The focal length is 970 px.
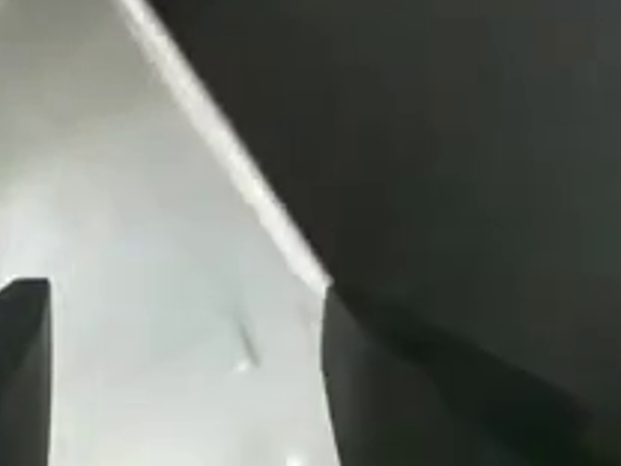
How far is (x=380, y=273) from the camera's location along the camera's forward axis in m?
0.217

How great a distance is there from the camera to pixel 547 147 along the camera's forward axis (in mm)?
207

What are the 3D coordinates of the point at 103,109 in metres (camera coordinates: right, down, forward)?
(-0.040, -0.024, 0.181)

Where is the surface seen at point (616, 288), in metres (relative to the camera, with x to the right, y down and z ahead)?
(0.065, 0.011, 0.233)

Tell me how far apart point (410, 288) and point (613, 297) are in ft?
0.152

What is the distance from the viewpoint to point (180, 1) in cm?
17.1

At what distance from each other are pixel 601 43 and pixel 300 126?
0.058 metres

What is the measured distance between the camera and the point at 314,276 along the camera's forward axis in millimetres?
211

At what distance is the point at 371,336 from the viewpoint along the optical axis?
0.307 feet

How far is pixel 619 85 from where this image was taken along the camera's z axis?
202mm

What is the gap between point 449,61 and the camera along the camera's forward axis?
0.625 feet

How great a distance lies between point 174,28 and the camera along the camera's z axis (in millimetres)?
174

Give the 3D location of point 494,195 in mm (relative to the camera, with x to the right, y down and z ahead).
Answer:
(36, -8, 211)

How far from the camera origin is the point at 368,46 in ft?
0.607
